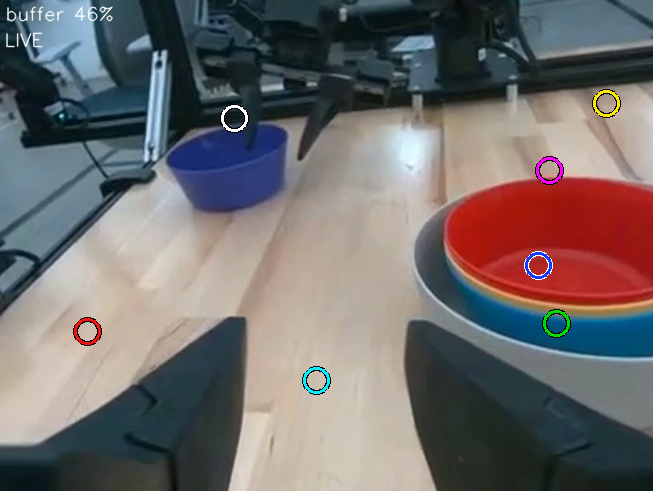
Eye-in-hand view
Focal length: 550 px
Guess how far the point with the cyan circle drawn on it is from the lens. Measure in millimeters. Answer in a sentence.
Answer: From the lens, the point with the cyan circle drawn on it is about 295 millimeters away.
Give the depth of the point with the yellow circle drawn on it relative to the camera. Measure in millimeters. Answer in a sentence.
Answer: The depth of the point with the yellow circle drawn on it is 579 millimeters.
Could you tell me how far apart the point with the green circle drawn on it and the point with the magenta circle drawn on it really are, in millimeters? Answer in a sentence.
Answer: The estimated distance from the point with the magenta circle drawn on it to the point with the green circle drawn on it is 265 millimeters.
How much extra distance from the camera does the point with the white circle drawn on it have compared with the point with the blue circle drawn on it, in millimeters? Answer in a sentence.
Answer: In this image, the point with the white circle drawn on it is behind the point with the blue circle drawn on it by roughly 398 millimeters.
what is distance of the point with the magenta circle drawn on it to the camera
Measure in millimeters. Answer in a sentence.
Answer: The point with the magenta circle drawn on it lies at roughly 467 millimeters from the camera.
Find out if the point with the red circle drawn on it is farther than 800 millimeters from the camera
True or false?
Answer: False.
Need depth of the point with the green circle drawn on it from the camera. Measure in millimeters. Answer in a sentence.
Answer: The distance from the camera to the point with the green circle drawn on it is 236 millimeters.
